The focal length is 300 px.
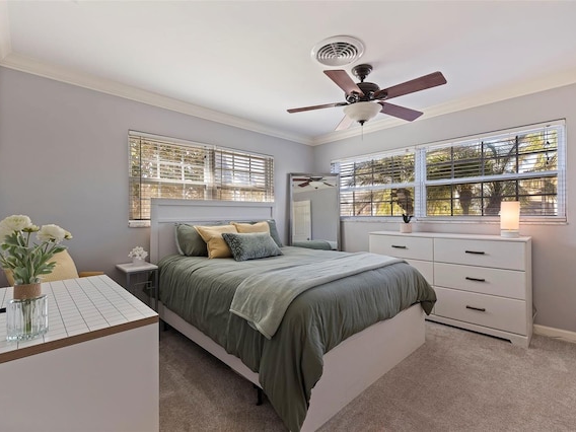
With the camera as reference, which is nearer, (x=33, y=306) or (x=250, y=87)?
(x=33, y=306)

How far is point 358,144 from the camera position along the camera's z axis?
14.4ft

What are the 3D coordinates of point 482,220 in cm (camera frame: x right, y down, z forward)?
(215, 5, 320)

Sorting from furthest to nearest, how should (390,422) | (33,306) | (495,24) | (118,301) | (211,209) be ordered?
(211,209), (495,24), (390,422), (118,301), (33,306)

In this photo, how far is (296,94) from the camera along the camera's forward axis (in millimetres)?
3159

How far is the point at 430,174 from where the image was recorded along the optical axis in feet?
12.1

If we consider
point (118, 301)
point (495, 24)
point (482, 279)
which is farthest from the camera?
point (482, 279)

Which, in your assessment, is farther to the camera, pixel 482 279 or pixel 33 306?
pixel 482 279

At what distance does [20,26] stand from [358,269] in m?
2.90

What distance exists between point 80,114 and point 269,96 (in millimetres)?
1809

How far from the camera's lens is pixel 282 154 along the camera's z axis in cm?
460

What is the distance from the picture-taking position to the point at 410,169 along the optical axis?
386 cm

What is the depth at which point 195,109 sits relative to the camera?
358 centimetres

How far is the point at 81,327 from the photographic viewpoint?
1060mm

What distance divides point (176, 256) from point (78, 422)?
2.25 metres

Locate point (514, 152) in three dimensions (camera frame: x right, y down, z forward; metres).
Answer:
(2.38, -0.67, 3.03)

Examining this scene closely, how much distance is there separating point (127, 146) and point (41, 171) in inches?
29.6

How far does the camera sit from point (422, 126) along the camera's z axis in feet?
12.1

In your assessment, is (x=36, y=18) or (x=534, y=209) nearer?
(x=36, y=18)

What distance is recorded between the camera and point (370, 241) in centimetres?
370

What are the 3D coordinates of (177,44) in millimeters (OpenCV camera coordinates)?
(-821, -1290, 2257)

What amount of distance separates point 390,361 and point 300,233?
2.61 m

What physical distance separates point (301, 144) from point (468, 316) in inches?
132
